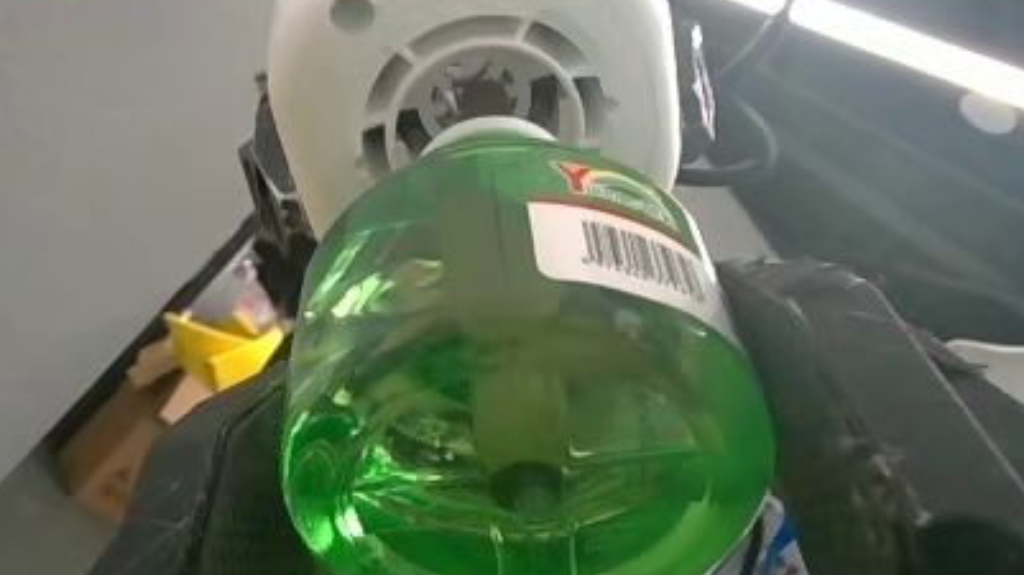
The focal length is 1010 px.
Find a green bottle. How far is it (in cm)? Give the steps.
Position in the image: (529, 425)
Edges: (285, 474), (719, 299)
Apparent size = √((719 - 285)² + (474 - 299)²) = 468 px
True size ≈ 4.1 cm
Distance = focal length · true size / apparent size = 1010 · 4.1 / 468 = 8.8 cm
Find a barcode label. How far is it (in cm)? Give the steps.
Position in the image: (580, 246)
Edges: (532, 231), (714, 285)
Apparent size = √((714 - 532)² + (285 - 231)²) = 190 px
True size ≈ 1.8 cm
Distance = focal length · true size / apparent size = 1010 · 1.8 / 190 = 9.6 cm
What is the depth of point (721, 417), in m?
0.09
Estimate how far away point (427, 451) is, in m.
0.09
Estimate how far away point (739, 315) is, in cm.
9.4
